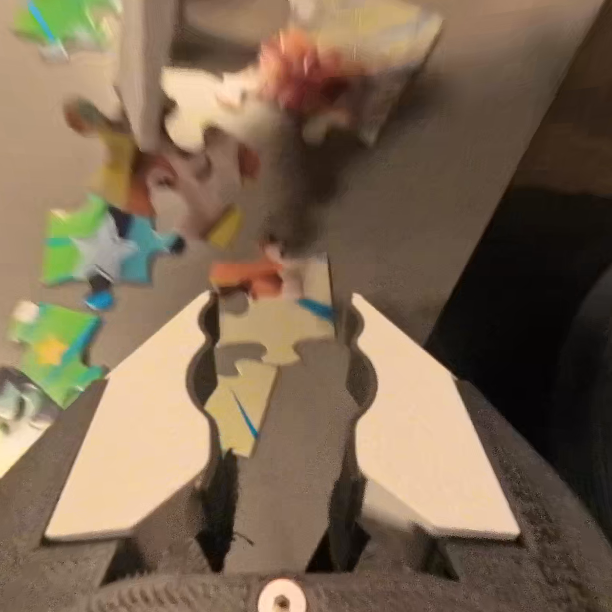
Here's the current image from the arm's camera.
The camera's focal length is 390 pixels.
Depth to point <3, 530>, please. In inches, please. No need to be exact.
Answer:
~2 in
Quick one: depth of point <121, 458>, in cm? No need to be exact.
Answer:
~7 cm
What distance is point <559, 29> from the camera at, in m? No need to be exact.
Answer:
~0.24 m
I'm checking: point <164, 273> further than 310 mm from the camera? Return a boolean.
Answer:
False
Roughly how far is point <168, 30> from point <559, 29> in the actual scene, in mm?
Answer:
~219 mm
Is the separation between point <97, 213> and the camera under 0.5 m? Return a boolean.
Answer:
True
